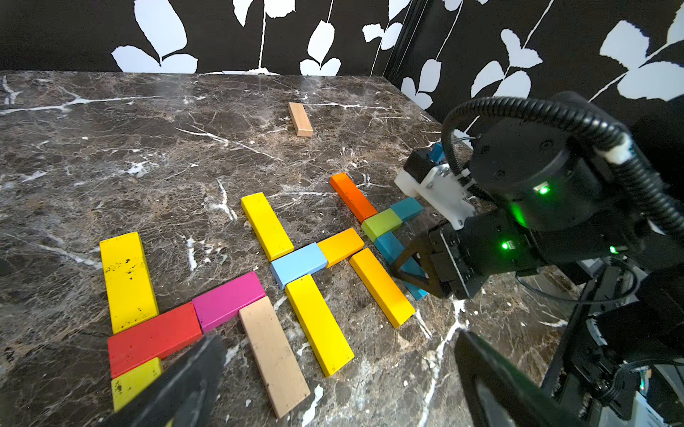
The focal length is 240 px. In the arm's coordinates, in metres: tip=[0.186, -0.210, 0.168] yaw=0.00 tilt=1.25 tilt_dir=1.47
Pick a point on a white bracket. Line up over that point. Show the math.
White bracket: pixel (433, 188)
Where the gripper would land: (285, 400)
Gap right in the picture ~ 0.119 m
Gap up in the picture ~ 0.161 m
Picture right, in the arm's axes = (cos(yaw), sin(yaw)) = (cos(0.00), sin(0.00)) = (1.000, 0.000)
Picture up, in the arm's axes = (-sin(yaw), cos(yaw)) = (0.000, 1.000)
Move = gap right * picture right + gap up * picture up = 0.119 * (1.000, 0.000) + 0.161 * (0.000, 1.000) = (0.119, 0.161) m
Target = tip + move = (0.186, -0.210) + (0.119, 0.161) = (0.305, -0.049) m
Length of the move = sqrt(0.119**2 + 0.161**2) = 0.200 m
Lined up before moving (within 0.02 m)? 0.200 >= 0.02, so no
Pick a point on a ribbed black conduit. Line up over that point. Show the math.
Ribbed black conduit: pixel (548, 111)
Where the gripper would land: (285, 400)
Gap right in the picture ~ 0.092 m
Gap up in the picture ~ 0.087 m
Picture right, in the arm's axes = (cos(yaw), sin(yaw)) = (cos(0.00), sin(0.00)) = (1.000, 0.000)
Picture up, in the arm's axes = (-sin(yaw), cos(yaw)) = (0.000, 1.000)
Move = gap right * picture right + gap up * picture up = 0.092 * (1.000, 0.000) + 0.087 * (0.000, 1.000) = (0.092, 0.087) m
Target = tip + move = (0.186, -0.210) + (0.092, 0.087) = (0.278, -0.123) m
Length of the move = sqrt(0.092**2 + 0.087**2) = 0.127 m
Lined up before moving (within 0.02 m)? 0.127 >= 0.02, so no
